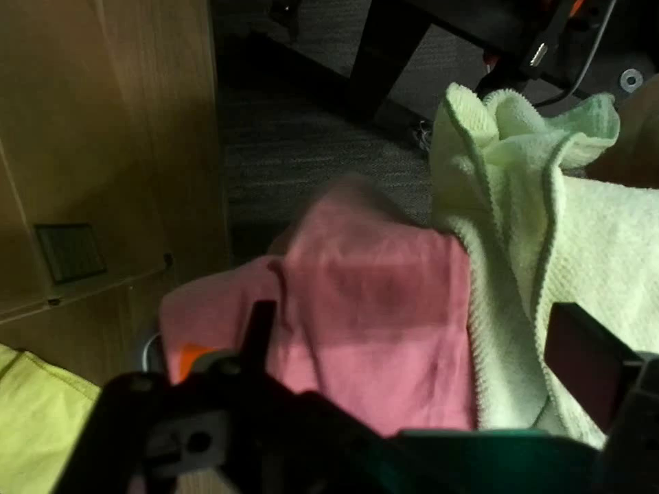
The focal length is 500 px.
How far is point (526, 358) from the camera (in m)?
0.193
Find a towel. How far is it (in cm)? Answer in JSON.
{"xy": [638, 252], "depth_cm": 18.4}
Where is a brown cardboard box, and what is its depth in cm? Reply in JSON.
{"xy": [7, 155], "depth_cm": 28.4}
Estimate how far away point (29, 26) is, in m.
0.360
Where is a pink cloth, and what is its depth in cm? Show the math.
Location: (367, 282)
Edge pixels: (160, 314), (467, 302)
Size in the image = √((467 − 160)² + (314 − 302)²) = 307 px
True size ≈ 12.2 cm
Distance = focal length × true size / size in the image = 500 × 12.2 / 307 = 19.9 cm
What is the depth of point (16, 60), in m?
0.325
